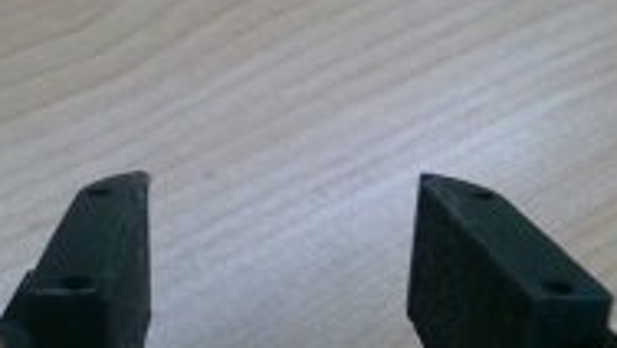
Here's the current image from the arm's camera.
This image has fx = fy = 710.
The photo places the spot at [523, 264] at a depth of 8 centimeters.
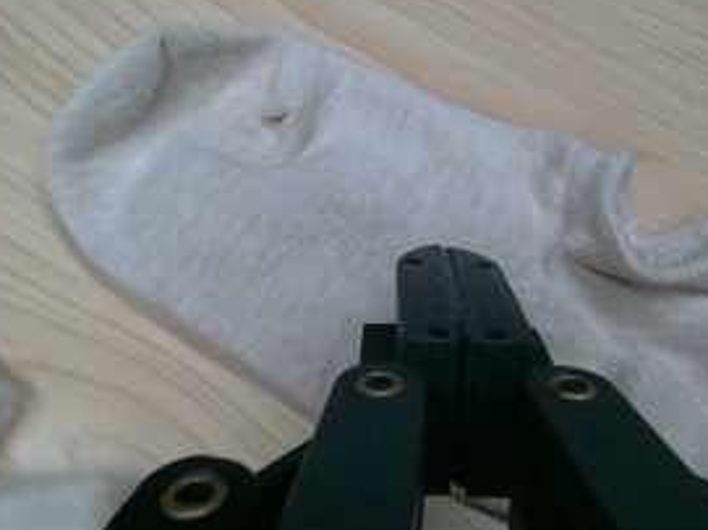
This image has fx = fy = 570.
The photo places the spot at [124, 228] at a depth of 12 centimeters.
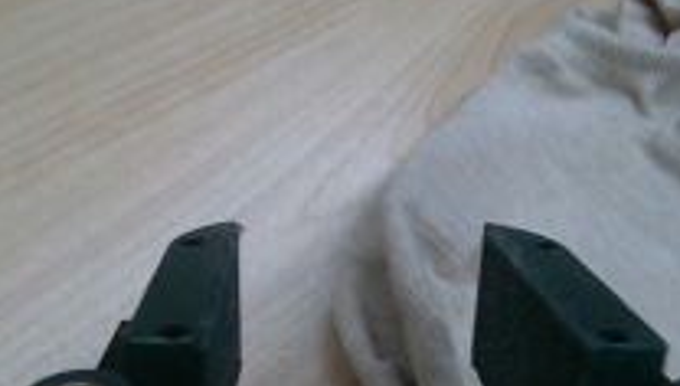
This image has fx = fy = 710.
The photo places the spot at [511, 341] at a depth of 9 centimeters.
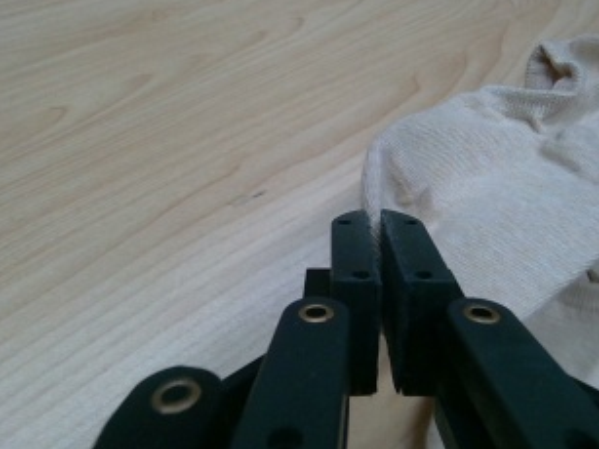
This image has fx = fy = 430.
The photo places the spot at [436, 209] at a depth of 13 centimeters.
